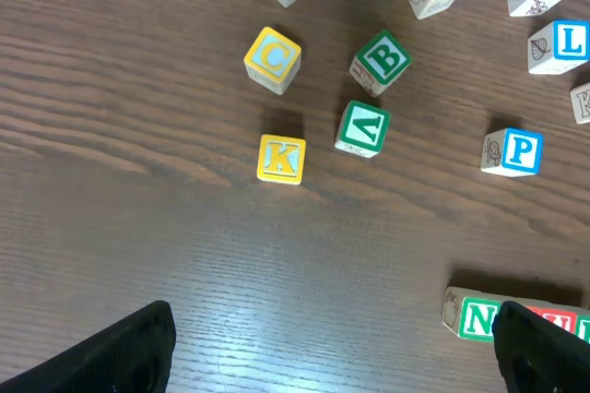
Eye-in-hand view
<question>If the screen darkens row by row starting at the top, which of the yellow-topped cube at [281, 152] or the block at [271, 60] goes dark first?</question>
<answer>the block</answer>
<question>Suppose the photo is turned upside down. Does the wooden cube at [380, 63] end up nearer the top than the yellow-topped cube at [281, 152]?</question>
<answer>no</answer>
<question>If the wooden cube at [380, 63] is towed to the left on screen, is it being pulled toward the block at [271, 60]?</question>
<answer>yes</answer>
